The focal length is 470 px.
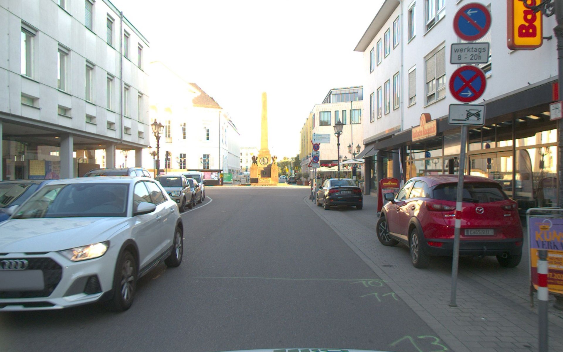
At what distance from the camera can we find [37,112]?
20.2 meters

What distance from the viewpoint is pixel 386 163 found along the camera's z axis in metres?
33.4

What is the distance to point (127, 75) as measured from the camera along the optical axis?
32.3m

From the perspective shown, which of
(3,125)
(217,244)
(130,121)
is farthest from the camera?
(130,121)

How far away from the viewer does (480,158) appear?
658 inches

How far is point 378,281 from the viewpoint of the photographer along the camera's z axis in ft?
22.8

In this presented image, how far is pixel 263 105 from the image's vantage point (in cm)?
6177

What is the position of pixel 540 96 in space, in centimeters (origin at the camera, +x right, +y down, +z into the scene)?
(527, -151, 979)

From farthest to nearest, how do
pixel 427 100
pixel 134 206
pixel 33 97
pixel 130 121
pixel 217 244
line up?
pixel 130 121 > pixel 427 100 > pixel 33 97 > pixel 217 244 > pixel 134 206

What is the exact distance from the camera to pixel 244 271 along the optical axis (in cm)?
766

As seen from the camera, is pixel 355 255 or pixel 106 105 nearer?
pixel 355 255

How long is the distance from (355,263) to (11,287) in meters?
5.31

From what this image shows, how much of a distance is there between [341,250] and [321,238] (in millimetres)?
1920

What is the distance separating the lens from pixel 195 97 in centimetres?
7994

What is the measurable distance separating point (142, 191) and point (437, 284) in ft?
14.3

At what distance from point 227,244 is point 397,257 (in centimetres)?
375

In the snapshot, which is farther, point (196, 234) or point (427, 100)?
point (427, 100)

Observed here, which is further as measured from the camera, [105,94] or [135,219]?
[105,94]

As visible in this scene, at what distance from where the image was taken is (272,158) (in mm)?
61683

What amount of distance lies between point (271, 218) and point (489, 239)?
34.1 ft

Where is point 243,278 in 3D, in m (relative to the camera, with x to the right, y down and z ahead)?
(-0.65, 1.52, 7.14)

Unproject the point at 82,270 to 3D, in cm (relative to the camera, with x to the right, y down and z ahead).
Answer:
(-217, 99, 503)

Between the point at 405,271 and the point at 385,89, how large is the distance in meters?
24.4
